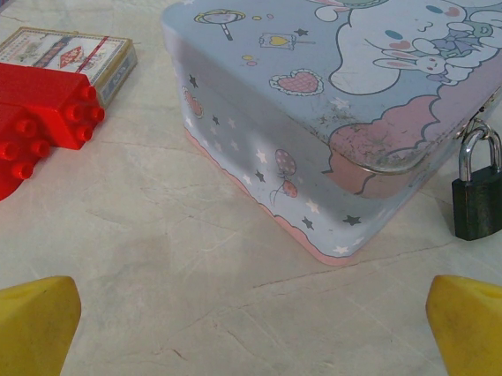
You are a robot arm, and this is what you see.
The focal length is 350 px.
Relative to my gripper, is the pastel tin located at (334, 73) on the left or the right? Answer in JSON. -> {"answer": "right"}
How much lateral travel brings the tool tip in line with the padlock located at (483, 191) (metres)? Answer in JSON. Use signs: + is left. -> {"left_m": -0.106}
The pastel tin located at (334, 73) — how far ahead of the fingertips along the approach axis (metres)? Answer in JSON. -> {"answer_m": 0.064}
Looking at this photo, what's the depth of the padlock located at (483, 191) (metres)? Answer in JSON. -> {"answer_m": 0.157}
